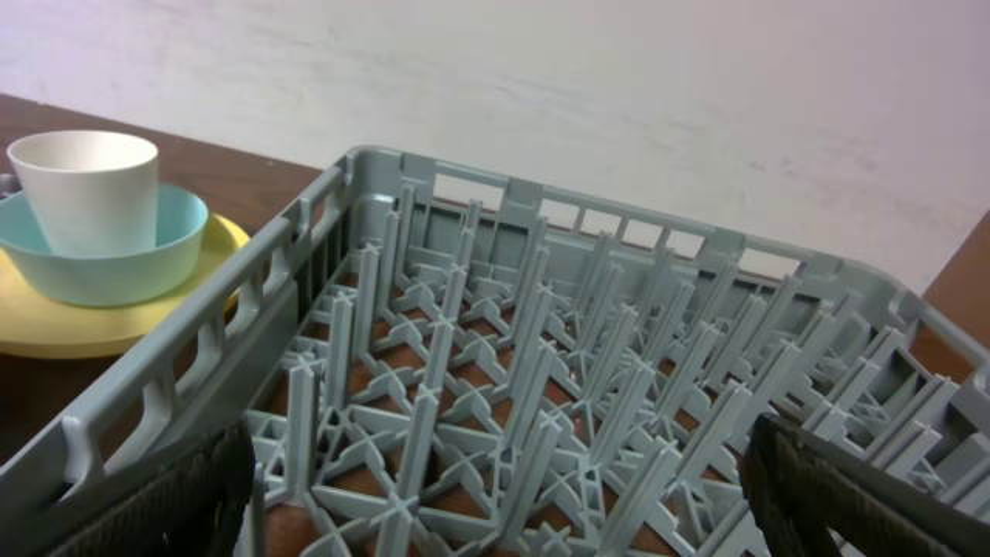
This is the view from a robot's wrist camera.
Would turning the camera left reduce the error in centring the white cup at (95, 226)?
yes

To back away from the light blue bowl at (84, 280), should the gripper move toward the right or left side of the image?
right

Relative to the gripper in the camera image, which side does the white cup at (95, 226) occupy, right or left?
left

To get the round yellow plate at (50, 330) out of the picture by the longest sideways route, do I slide it left or right?
right

